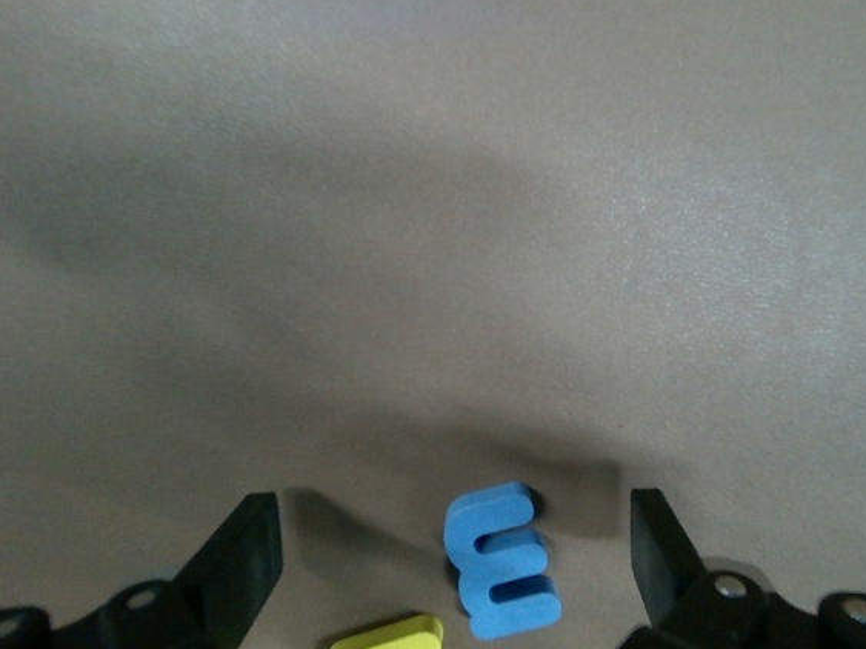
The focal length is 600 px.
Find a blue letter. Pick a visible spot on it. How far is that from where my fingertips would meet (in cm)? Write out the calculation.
Where the fingertips would meet: at (455, 498), depth ≈ 16.4 cm
Blue letter: at (502, 560), depth ≈ 14.9 cm
Ahead = object depth - fingertip depth = 14.9 - 16.4 = -1.5 cm
Right of the fingertips ≈ 1.3 cm
Down from the fingertips ≈ 1.0 cm
Total distance = √(ahead² + right² + down²) = √((-1.5)² + 1.3² + 1.0²) = 2.2 cm
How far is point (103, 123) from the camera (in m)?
0.145
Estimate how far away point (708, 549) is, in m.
0.158
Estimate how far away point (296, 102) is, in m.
0.145
